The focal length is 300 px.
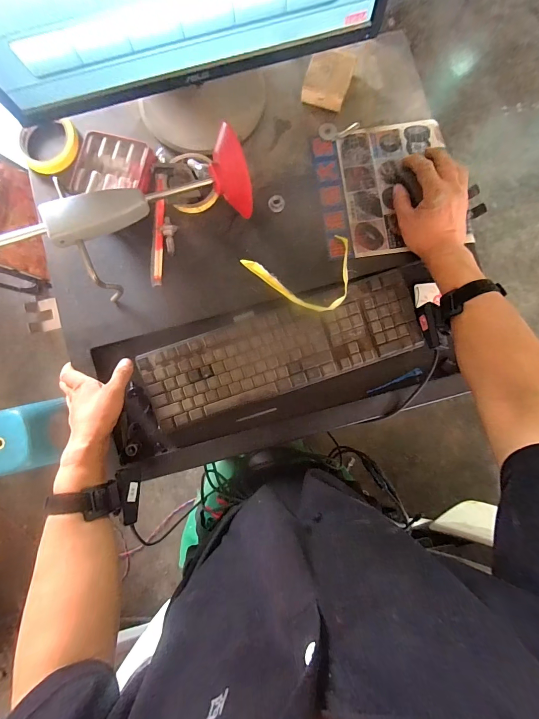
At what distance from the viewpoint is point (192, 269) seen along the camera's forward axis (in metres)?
0.47

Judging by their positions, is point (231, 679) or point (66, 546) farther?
point (66, 546)

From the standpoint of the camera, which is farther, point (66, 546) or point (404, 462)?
point (404, 462)

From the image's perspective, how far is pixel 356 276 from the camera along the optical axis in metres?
0.46

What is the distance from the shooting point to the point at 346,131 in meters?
0.48

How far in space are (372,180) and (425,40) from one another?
1.85 metres

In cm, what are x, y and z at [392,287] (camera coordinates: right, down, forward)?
(18.5, -10.9, 46.0)

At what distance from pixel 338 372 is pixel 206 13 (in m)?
0.47

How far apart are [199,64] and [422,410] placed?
1.40 metres

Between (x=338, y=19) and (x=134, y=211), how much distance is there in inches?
14.06

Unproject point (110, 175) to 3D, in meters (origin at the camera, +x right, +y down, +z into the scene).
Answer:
(-0.242, -0.281, 0.465)

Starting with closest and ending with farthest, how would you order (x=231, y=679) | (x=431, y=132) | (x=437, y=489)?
(x=231, y=679), (x=431, y=132), (x=437, y=489)

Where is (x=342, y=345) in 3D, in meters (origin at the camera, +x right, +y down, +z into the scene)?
(0.110, -0.021, 0.461)

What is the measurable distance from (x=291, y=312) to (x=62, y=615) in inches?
16.71

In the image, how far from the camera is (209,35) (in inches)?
14.55

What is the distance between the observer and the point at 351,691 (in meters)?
0.17

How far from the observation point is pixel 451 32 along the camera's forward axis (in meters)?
1.53

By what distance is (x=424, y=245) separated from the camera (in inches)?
16.88

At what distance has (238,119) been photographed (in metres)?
0.48

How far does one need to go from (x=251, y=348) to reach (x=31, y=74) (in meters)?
0.43

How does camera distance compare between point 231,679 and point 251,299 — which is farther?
point 251,299

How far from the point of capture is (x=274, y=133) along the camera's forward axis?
1.591ft

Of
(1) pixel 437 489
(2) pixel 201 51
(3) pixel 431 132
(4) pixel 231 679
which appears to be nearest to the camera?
(4) pixel 231 679
